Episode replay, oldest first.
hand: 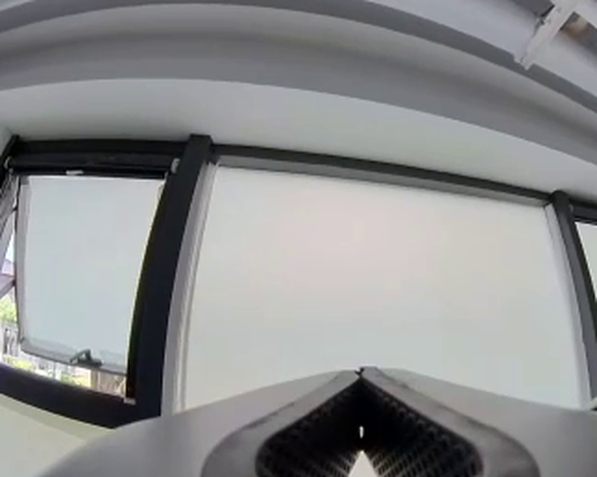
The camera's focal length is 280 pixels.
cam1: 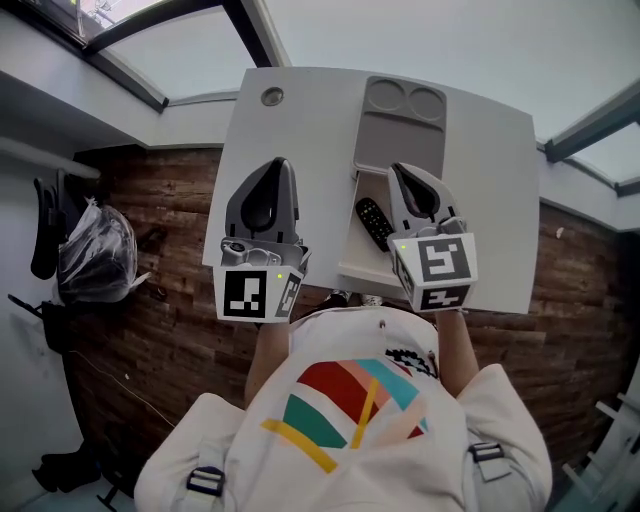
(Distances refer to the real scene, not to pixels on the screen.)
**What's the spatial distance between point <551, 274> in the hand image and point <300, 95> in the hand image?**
1294mm.

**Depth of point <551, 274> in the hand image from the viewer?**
941mm.

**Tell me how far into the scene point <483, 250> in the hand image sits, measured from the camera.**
967mm.

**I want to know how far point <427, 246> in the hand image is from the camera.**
959mm.

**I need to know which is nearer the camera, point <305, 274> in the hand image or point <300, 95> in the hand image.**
Point <300, 95> in the hand image.

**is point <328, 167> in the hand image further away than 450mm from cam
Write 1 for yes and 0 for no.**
1

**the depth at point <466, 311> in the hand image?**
870mm.

